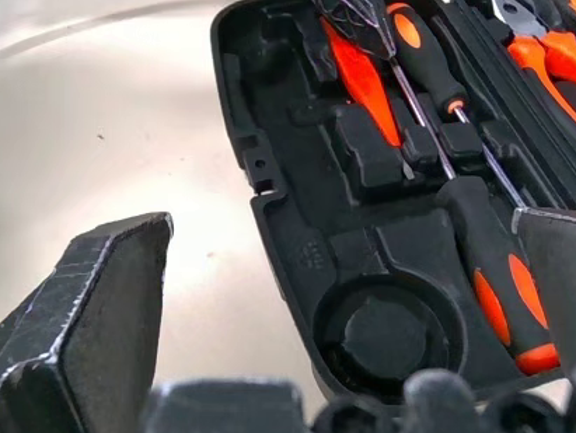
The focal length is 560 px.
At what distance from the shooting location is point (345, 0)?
0.910 ft

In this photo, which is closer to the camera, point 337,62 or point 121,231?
point 121,231

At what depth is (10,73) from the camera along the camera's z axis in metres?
0.308

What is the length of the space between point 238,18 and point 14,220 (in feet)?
0.501

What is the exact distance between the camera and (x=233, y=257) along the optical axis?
239 millimetres

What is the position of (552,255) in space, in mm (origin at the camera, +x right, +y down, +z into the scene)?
(44, 6, 89)

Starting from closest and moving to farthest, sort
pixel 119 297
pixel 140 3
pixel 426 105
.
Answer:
pixel 119 297 < pixel 426 105 < pixel 140 3

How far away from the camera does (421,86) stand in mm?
286

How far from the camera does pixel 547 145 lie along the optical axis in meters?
0.247

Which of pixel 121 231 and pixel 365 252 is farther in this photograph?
pixel 365 252

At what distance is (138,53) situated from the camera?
0.316m

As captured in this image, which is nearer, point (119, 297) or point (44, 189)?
point (119, 297)

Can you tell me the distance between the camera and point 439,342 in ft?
0.668

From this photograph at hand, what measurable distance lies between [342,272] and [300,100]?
0.107 m

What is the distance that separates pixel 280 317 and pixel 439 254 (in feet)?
0.223

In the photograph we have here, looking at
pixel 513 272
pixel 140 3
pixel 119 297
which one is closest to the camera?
pixel 119 297

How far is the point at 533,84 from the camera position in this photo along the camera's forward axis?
26.8 centimetres

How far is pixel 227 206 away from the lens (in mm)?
254

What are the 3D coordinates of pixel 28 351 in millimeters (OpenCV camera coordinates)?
(-27, 14, 60)

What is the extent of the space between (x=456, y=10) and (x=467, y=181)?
4.74 inches

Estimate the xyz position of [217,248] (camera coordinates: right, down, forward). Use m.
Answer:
(-0.030, 0.014, 0.241)

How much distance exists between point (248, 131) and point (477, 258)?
4.52 inches

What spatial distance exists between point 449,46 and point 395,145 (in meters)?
0.078
